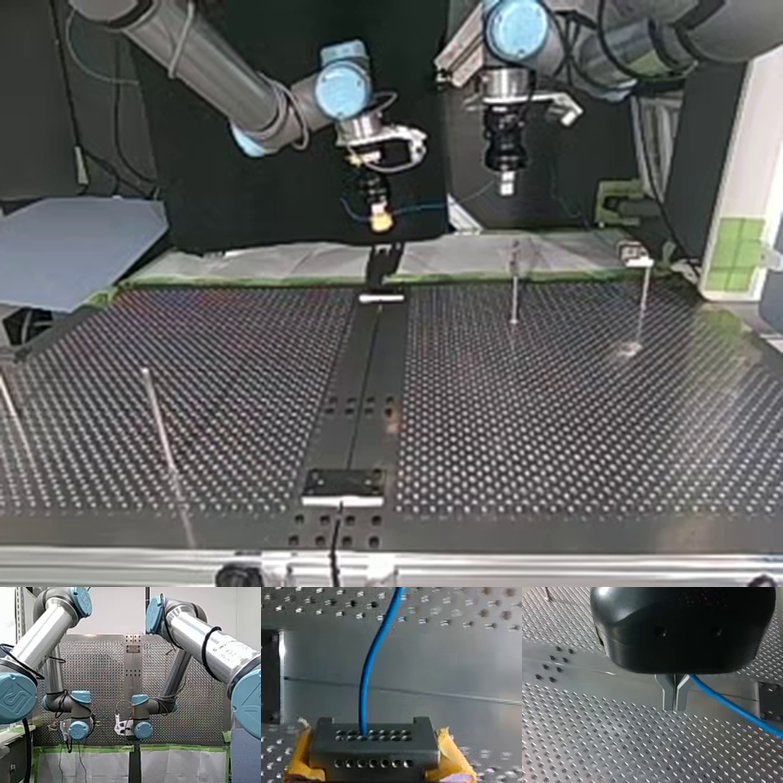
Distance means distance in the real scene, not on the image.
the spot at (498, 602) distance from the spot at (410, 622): 8.0 centimeters
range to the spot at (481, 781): 37.2 centimeters
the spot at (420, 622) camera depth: 34.4 centimeters
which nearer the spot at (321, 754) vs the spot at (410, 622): The spot at (321, 754)
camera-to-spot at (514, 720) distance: 35.6 centimeters
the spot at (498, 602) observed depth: 33.5 centimeters
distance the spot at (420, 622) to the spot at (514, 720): 13.0 centimeters
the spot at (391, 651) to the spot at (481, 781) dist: 16.0 centimeters
